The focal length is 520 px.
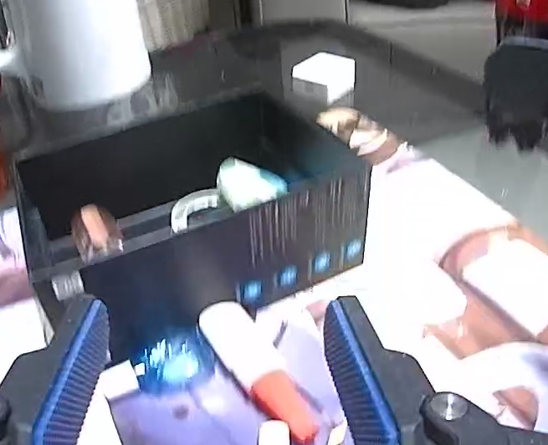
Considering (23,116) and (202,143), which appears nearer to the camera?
(202,143)

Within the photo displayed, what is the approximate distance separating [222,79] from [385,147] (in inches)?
8.76

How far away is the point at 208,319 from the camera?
0.836ft

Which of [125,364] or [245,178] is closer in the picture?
[125,364]

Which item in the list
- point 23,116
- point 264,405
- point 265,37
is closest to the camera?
point 264,405

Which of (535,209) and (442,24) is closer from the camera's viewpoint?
(535,209)

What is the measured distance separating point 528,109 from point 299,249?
0.17m

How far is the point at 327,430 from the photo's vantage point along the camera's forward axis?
0.727 ft

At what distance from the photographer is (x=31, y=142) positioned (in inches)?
18.06

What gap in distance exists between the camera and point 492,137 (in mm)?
413

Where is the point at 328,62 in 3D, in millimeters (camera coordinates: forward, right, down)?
(512, 58, -164)

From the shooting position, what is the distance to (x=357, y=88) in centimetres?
51.5

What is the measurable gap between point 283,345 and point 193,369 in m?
0.05

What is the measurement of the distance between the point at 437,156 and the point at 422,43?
28.40 inches

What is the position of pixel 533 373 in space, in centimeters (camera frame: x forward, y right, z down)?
(23.4, 13.5, 8.0)

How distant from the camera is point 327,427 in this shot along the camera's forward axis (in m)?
0.22

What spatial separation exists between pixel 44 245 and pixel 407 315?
0.693 ft

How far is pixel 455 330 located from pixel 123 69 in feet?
1.42

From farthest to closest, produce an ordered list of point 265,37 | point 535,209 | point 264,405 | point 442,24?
1. point 442,24
2. point 265,37
3. point 535,209
4. point 264,405

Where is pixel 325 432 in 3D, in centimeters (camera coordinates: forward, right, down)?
(22.1, 2.5, 9.6)

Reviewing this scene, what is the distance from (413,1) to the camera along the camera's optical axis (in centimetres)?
101.0

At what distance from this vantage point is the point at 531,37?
339 millimetres

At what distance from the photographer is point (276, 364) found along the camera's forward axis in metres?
0.23
